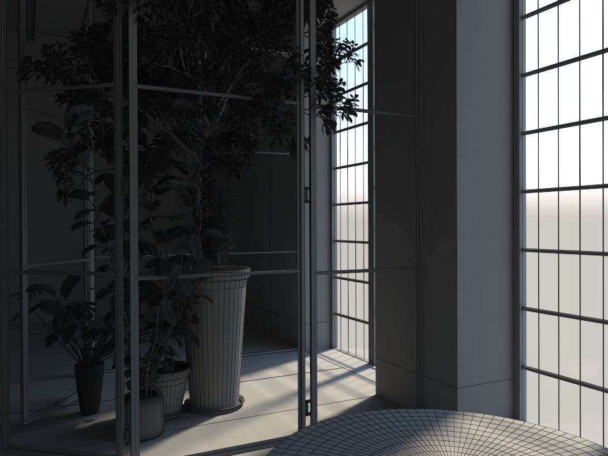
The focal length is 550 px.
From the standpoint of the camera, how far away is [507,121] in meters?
4.00

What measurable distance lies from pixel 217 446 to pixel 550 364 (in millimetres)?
2310

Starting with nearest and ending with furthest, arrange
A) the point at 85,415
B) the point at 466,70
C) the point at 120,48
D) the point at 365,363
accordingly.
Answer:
the point at 120,48 → the point at 466,70 → the point at 85,415 → the point at 365,363

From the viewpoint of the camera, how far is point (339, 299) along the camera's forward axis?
6351mm

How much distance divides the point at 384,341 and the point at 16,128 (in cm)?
650

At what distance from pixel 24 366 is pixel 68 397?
60 centimetres

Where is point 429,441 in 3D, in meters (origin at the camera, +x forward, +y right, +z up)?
(2.73, 0.62, -1.05)

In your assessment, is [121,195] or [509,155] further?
[509,155]

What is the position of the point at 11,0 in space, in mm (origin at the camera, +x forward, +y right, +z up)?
(7067, -3741, 2907)

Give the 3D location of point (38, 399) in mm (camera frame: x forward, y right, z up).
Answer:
(4583, -2203, -1425)

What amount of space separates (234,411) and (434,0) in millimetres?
3411

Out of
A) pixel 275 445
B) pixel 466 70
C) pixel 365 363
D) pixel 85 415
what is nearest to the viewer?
pixel 275 445

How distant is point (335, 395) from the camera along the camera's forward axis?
4.65m

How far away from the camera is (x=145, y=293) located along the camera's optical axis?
3.97m

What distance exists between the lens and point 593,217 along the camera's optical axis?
3.50 m

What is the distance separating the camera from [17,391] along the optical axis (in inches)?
189

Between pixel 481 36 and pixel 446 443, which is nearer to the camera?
pixel 446 443

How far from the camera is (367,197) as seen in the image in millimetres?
5816

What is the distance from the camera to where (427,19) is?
4058 mm

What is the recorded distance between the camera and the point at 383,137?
15.0 ft

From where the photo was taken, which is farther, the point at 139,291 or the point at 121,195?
the point at 139,291

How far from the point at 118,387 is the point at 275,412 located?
1458 mm

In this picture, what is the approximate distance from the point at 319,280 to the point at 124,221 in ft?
10.3
